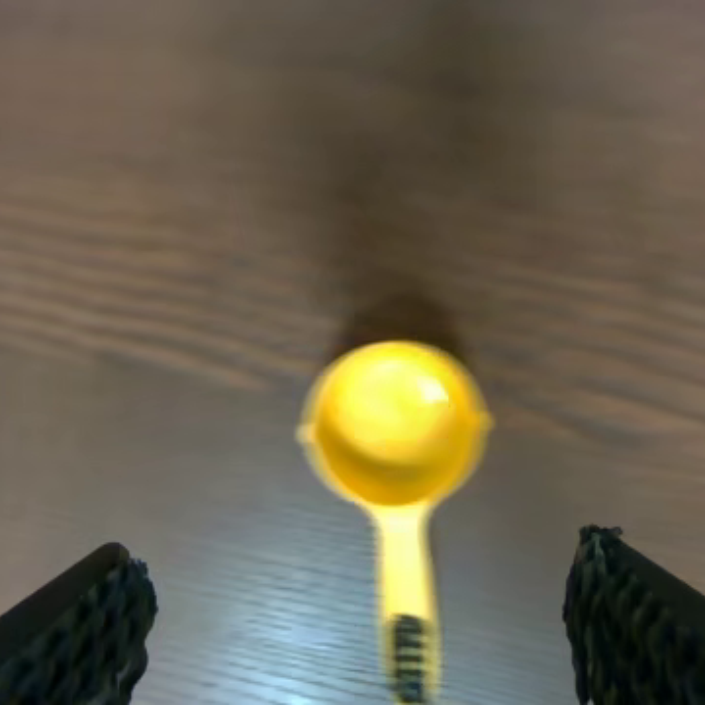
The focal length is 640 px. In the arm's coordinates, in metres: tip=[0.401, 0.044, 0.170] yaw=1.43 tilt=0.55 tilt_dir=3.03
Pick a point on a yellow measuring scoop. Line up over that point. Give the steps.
Yellow measuring scoop: pixel (396, 420)
Going straight down, the gripper lands at: (363, 475)
Offset right in the picture ≈ 0.014 m
Offset up in the picture ≈ 0.022 m
Picture right, in the arm's axes = (cos(yaw), sin(yaw)) = (cos(1.43), sin(1.43)) = (0.140, 0.990)
Picture up, in the arm's axes = (-sin(yaw), cos(yaw)) = (-0.990, 0.140)
Move = offset right × picture right + offset up × picture up = 0.014 × (0.140, 0.990) + 0.022 × (-0.990, 0.140) = (-0.020, 0.017) m
Target = tip + move = (0.401, 0.044) + (-0.020, 0.017) = (0.381, 0.061) m
Distance to move = √((-0.020)² + 0.017²) = 0.026 m
Lined up already (within 0.02 m)? 0.026 ≥ 0.02, so no
